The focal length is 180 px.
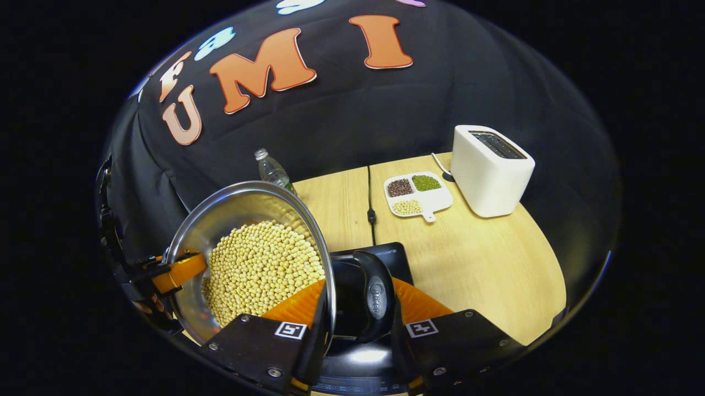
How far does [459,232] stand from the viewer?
12.01 inches

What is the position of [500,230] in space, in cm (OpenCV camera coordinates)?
(30.8, 6.8, 26.5)

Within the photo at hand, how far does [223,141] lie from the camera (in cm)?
55.5

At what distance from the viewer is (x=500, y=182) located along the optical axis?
0.762ft

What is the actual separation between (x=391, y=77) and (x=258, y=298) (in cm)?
68.3

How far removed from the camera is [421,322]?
0.199 feet

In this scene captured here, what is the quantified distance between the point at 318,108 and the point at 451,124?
19.63 inches

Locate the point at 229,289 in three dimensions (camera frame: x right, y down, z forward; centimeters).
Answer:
(-15.5, 12.5, 15.2)

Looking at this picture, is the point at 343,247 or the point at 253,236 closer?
the point at 253,236

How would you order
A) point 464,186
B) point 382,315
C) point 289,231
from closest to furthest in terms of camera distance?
point 382,315 → point 289,231 → point 464,186

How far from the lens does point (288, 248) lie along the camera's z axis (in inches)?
7.34

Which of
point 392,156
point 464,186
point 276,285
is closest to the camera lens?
point 276,285

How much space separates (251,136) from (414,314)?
74.8cm

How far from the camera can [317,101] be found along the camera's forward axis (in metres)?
0.487

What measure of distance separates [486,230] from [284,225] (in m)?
0.370

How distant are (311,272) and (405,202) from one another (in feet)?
0.988

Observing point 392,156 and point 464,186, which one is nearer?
point 464,186

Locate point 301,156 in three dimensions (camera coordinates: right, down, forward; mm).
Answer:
(-210, -207, 659)

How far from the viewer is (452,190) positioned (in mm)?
399

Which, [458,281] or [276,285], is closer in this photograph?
[276,285]

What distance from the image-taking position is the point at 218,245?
195 mm

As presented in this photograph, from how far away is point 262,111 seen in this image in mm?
486

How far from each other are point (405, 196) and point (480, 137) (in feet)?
0.827
